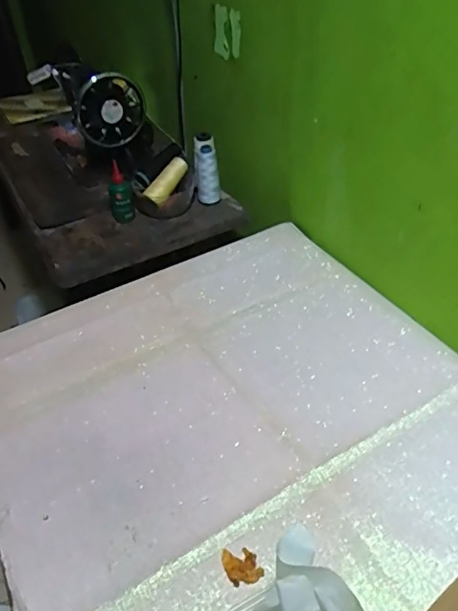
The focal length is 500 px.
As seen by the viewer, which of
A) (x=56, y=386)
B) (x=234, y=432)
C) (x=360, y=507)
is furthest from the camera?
(x=56, y=386)

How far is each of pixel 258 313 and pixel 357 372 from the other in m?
0.173

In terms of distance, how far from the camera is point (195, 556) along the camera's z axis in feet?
1.666

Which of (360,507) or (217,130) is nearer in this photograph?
(360,507)

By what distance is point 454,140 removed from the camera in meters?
0.561

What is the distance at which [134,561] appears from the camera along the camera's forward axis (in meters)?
0.508

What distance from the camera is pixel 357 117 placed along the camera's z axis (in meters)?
0.692

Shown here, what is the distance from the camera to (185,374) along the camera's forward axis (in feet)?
2.233

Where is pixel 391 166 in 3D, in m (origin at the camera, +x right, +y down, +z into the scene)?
(0.214, -0.184, 0.666)

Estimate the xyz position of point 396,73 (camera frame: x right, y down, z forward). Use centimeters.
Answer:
(19.9, -27.7, 60.3)

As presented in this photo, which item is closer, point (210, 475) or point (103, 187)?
point (210, 475)

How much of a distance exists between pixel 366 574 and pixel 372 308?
371 millimetres

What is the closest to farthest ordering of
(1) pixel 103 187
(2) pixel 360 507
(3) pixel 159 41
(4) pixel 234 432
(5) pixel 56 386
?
(2) pixel 360 507, (4) pixel 234 432, (5) pixel 56 386, (1) pixel 103 187, (3) pixel 159 41

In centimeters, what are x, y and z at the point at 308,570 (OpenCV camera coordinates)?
(6.3, 20.9, 39.6)

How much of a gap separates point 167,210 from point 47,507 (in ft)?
1.877

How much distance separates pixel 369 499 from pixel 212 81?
81.2 centimetres

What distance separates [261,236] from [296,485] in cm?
45.8

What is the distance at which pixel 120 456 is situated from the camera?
0.599 metres

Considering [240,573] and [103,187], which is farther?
[103,187]

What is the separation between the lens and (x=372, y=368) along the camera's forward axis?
0.671 m

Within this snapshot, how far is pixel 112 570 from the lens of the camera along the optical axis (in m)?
0.500

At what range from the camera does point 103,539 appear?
1.712 feet

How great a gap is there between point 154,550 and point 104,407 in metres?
0.200
